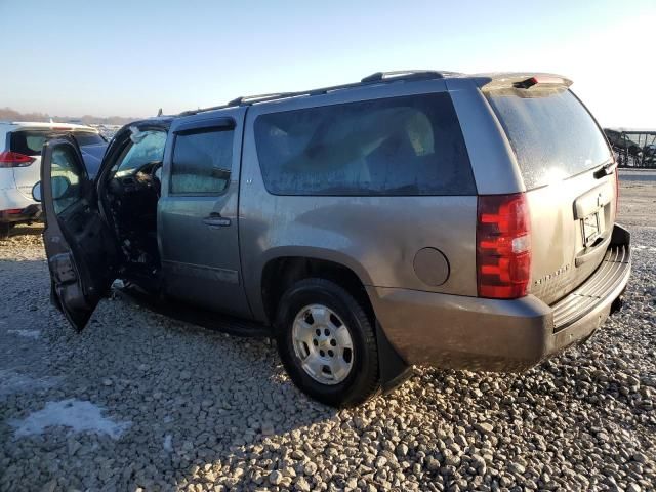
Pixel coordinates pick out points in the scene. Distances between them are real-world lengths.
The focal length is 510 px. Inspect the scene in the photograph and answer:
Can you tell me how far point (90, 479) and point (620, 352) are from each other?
11.7 feet

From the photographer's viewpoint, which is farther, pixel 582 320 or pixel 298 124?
pixel 298 124

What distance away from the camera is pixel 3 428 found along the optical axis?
2959 mm

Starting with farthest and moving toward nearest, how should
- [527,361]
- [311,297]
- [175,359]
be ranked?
[175,359] → [311,297] → [527,361]

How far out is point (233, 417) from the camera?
3082mm

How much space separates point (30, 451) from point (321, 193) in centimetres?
214

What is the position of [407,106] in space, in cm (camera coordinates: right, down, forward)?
(43, -76, 276)

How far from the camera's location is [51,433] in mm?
2918

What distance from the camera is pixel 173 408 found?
3193 millimetres

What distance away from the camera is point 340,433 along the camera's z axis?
9.58 ft

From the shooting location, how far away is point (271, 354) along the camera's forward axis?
13.0 ft

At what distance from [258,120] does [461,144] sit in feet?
5.05

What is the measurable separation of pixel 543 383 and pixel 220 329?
227 cm

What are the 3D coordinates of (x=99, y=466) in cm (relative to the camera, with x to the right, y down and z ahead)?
(-118, 114, 262)

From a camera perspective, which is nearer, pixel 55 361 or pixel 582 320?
pixel 582 320

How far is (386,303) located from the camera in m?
2.77

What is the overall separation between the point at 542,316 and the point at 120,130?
3848 mm

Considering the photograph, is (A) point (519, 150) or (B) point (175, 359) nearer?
(A) point (519, 150)

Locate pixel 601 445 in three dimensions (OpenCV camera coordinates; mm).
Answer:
(1476, 1077, 2744)

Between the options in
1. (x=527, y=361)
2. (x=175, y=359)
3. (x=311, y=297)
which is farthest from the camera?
(x=175, y=359)

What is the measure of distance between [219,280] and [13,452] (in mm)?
1626

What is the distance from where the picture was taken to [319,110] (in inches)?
124

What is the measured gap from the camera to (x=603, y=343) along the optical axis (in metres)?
3.88
